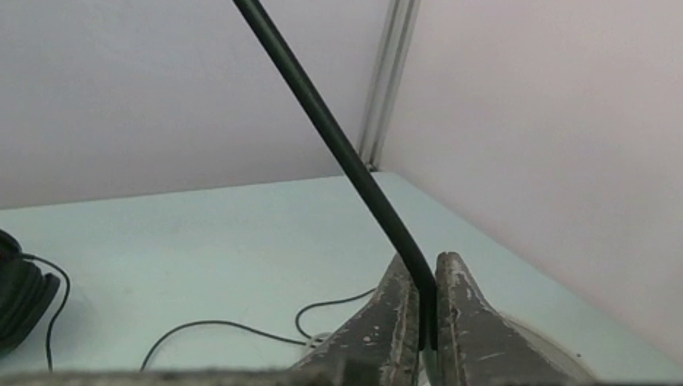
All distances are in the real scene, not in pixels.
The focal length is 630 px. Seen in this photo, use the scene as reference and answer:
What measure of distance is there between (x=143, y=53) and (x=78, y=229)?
0.727 ft

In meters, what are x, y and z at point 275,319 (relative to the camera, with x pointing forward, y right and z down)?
(0.592, -0.058, 0.117)

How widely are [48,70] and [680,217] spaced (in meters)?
0.697

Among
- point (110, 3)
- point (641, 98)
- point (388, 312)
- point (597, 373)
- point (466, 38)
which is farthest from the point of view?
point (466, 38)

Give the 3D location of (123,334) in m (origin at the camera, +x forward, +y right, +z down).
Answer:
(0.541, -0.175, 0.116)

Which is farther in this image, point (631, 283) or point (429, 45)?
point (429, 45)

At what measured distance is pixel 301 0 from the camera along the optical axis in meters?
0.845

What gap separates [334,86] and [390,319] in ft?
2.824

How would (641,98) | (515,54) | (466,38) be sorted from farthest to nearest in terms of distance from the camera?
(466,38), (515,54), (641,98)

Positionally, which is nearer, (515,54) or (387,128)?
(515,54)

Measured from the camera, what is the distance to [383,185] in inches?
36.39

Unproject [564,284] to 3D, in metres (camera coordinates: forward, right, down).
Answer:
(0.758, 0.279, 0.116)

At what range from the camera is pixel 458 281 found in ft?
0.381

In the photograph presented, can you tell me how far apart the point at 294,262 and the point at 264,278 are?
0.047m

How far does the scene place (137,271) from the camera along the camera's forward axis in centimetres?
62.2

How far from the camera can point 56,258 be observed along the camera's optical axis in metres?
0.615

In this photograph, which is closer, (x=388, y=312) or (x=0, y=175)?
(x=388, y=312)

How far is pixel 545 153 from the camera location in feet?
2.519

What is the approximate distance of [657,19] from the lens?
25.13 inches

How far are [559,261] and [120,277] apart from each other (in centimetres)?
50.0

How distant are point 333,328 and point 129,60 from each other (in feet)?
1.302

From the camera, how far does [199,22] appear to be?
78.2 cm

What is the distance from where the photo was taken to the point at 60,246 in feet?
2.084
